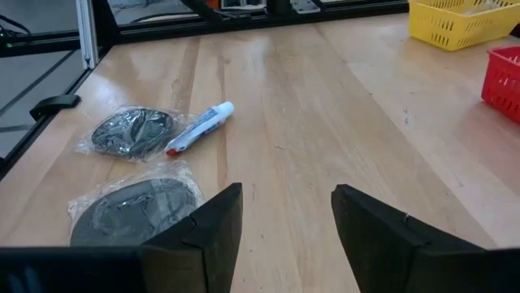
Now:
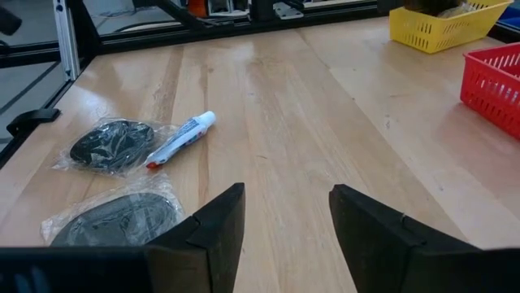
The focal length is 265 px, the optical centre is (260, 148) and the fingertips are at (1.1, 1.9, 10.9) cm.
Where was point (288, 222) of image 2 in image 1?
[306, 211]
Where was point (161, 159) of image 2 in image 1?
[180, 147]
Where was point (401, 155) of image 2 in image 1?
[420, 151]
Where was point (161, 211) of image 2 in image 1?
[182, 196]
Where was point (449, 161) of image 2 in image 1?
[469, 158]
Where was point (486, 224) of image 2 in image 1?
[507, 220]
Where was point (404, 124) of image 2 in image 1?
[423, 121]
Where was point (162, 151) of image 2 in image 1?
[182, 139]
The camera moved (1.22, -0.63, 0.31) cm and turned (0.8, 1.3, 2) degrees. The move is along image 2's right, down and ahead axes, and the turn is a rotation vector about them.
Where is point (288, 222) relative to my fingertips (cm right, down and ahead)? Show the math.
Same point in image 1: (306, 211)
Lens distortion: small
Corrected for the turn = (306, 211) rotated by (-0.8, -1.3, -2) degrees = (302, 213)
Parallax in x = 302 - 288 = 14 px
Pixels from centre = 302 - 260 = 42 px
Depth = (focal length × move right - pixels from centre × move ahead) / parallax = (265 × 1.22 - 42 × 0.31) / 14 = (323.3 - 13.02) / 14 = 310.28 / 14 = 22.2 cm
Right of the camera = (x - centre x) × depth / focal length = (288 - 260) × 22.2 / 265 = 2.3 cm
Down from the camera = (y - centre y) × depth / focal length = (222 - 148) × 22.2 / 265 = 6.2 cm
Offset = (right, down, depth) - fingertips = (2.3, 6.2, 22.2) - (1.1, 1.9, 10.9) = (1.2, 4.3, 11.3) cm
Would the fingertips close on that exact spot? no
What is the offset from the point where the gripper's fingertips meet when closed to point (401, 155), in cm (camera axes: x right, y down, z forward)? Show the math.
Same point in image 1: (420, 151)
Lens distortion: small
Corrected for the turn = (420, 151) rotated by (-0.8, -1.3, -2) degrees = (412, 149)
Parallax in x = 412 - 401 = 11 px
Pixels from centre = 412 - 260 = 152 px
Depth = (focal length × move right - pixels from centre × move ahead) / parallax = (265 × 1.22 - 152 × 0.31) / 11 = (323.3 - 47.12) / 11 = 276.18 / 11 = 25.1 cm
Right of the camera = (x - centre x) × depth / focal length = (401 - 260) × 25.1 / 265 = 13.4 cm
Down from the camera = (y - centre y) × depth / focal length = (155 - 148) × 25.1 / 265 = 0.7 cm
Offset = (right, down, depth) - fingertips = (13.4, 0.7, 25.1) - (1.1, 1.9, 10.9) = (12.3, -1.2, 14.2) cm
Would the fingertips close on that exact spot? no
